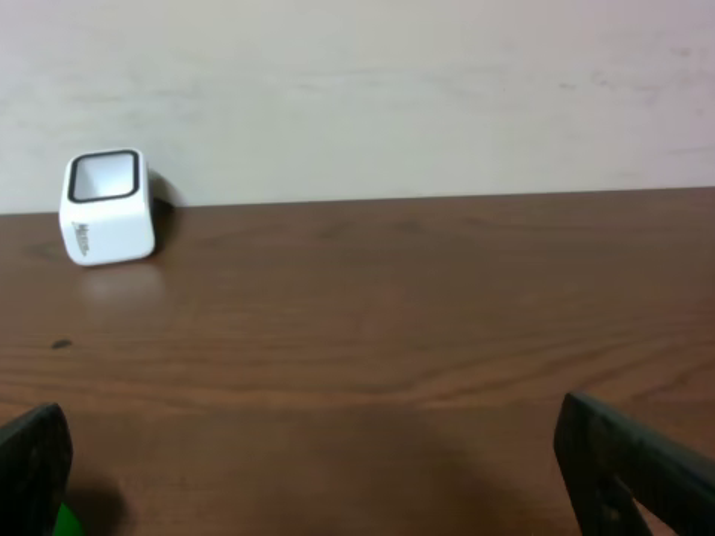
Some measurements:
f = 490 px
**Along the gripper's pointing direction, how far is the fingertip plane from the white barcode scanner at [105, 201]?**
387 mm

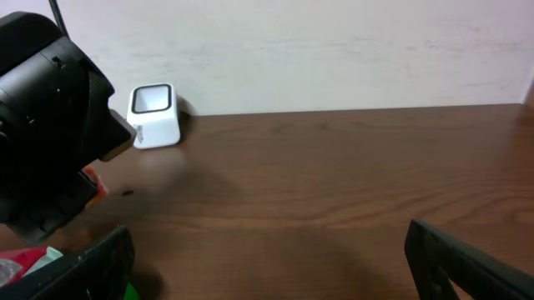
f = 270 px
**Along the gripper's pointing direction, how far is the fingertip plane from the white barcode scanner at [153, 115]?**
380 mm

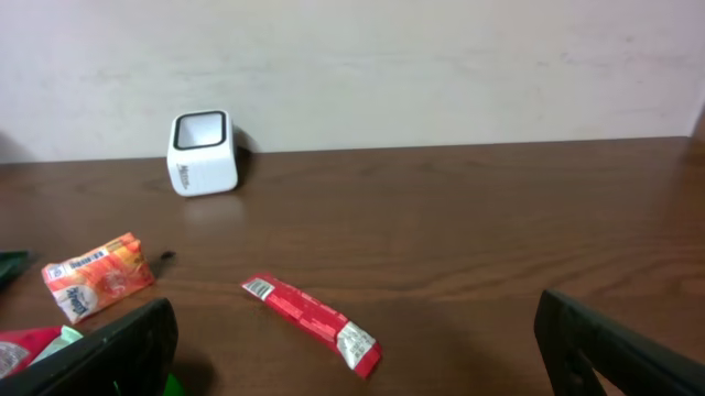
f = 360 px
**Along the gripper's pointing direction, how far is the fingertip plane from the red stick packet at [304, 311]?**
152 mm

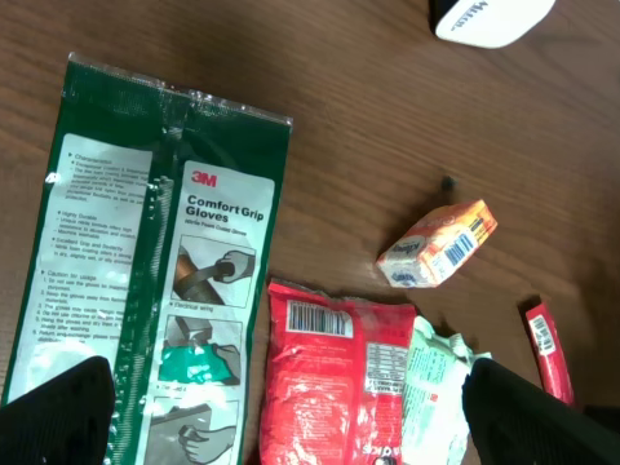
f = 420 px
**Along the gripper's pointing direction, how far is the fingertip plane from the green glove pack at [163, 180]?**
171 mm

